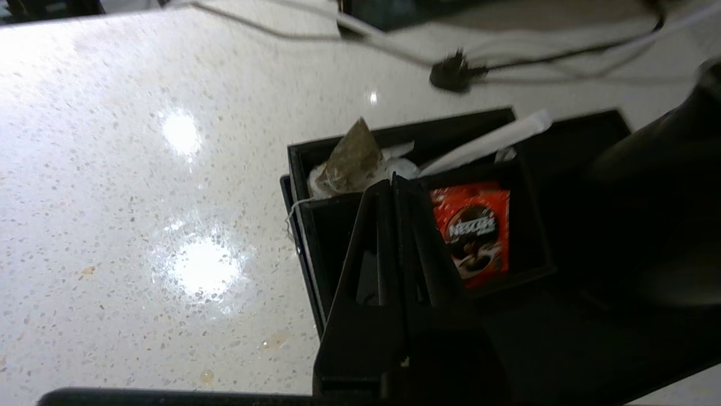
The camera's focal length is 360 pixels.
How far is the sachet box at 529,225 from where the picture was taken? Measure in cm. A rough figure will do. 26cm
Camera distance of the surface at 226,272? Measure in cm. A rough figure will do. 28cm
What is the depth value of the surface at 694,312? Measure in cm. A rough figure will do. 32cm
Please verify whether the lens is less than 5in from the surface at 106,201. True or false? false
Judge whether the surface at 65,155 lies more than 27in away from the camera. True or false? false
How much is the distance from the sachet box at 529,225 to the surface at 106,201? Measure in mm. 325mm
